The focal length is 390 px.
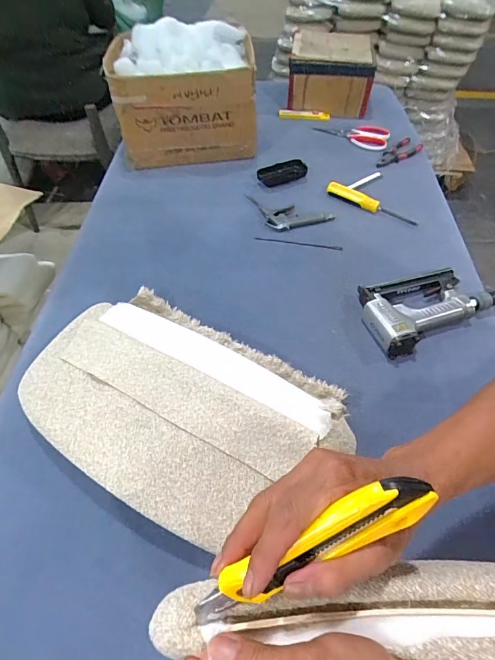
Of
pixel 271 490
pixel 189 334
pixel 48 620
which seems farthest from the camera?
pixel 189 334

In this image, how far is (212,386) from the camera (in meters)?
0.475

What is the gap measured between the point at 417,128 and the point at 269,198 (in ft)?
4.532

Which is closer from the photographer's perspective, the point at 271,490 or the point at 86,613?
the point at 271,490

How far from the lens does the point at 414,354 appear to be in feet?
1.956

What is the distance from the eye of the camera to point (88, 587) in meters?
0.429

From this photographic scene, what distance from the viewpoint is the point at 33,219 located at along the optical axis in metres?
2.017

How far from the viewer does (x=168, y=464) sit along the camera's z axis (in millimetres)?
437

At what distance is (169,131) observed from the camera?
2.833 ft

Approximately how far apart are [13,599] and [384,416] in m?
0.490

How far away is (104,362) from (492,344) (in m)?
0.586

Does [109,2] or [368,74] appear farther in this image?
[109,2]

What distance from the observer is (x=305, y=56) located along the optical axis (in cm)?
93.9

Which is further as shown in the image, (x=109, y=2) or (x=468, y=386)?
(x=109, y=2)

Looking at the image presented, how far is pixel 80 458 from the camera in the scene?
0.449 metres

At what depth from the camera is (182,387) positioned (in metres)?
0.481

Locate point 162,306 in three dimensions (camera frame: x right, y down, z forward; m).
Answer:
(-0.139, -0.039, 0.642)

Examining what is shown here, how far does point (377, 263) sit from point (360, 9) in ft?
4.236

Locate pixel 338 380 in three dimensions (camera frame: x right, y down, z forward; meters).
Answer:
(0.135, 0.075, 0.576)

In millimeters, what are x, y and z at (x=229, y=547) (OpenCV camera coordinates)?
(-11, 141, 253)

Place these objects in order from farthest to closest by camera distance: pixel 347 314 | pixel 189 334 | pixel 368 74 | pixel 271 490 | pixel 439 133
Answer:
pixel 439 133
pixel 368 74
pixel 347 314
pixel 189 334
pixel 271 490

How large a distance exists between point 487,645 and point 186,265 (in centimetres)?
64.0

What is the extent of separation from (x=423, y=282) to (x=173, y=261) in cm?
44.6
